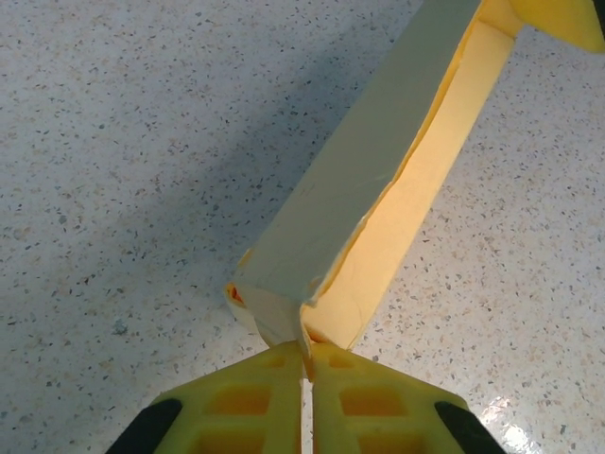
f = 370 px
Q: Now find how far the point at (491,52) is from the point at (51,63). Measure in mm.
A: Roughly 259 mm.
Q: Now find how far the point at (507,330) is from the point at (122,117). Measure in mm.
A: Roughly 269 mm.
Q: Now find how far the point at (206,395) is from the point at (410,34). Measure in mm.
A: Roughly 135 mm.
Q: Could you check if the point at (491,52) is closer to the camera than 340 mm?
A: Yes.
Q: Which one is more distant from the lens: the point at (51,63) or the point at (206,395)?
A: The point at (51,63).
